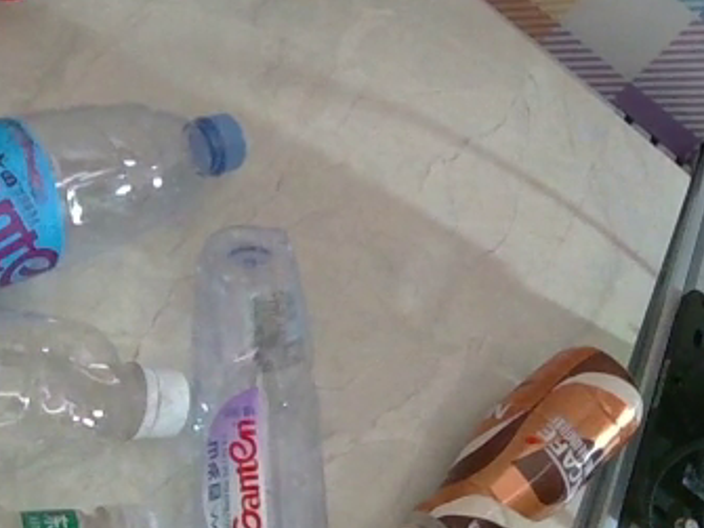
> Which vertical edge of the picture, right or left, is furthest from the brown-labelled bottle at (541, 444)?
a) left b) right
a
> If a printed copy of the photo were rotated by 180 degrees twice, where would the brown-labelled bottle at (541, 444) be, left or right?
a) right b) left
a
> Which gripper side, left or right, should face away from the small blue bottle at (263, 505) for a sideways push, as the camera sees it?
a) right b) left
a
